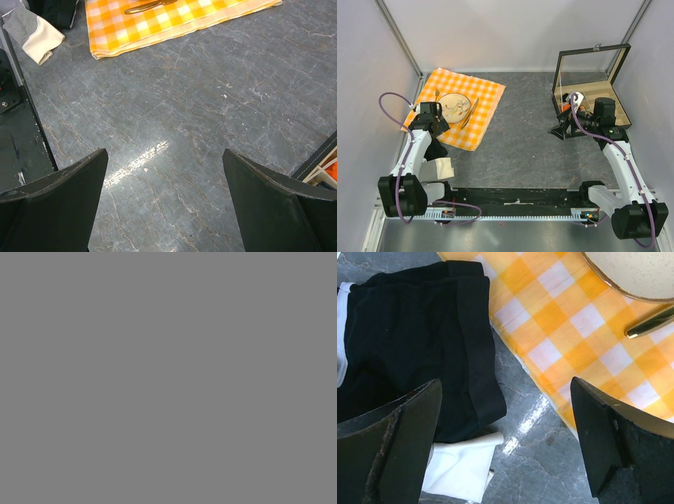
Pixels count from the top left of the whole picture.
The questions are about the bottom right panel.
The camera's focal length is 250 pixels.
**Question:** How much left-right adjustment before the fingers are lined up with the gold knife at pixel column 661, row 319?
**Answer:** right by 0.15 m

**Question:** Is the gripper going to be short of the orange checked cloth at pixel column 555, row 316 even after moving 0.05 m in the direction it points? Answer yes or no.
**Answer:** yes

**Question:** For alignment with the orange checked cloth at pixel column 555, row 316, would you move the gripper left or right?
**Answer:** right

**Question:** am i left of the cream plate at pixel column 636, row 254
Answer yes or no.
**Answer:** yes

